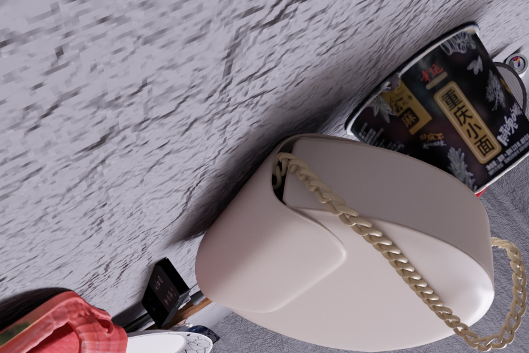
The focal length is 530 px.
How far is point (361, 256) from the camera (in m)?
0.363
